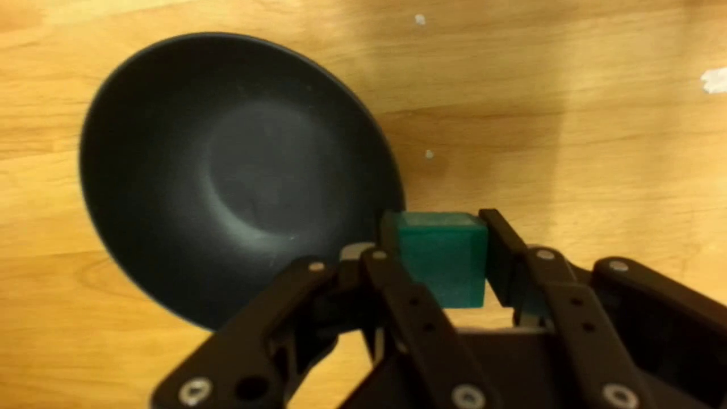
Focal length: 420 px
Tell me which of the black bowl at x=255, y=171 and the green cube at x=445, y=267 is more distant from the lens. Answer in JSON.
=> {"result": "black bowl"}
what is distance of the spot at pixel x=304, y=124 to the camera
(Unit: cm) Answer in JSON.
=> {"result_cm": 25.4}
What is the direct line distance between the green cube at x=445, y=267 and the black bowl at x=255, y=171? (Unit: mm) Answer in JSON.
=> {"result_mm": 160}
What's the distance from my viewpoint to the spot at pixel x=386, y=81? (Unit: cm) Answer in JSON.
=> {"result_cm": 24.1}
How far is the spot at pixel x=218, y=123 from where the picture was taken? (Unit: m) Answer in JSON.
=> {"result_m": 0.257}
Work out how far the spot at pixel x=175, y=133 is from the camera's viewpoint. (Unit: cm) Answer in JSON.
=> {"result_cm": 24.6}
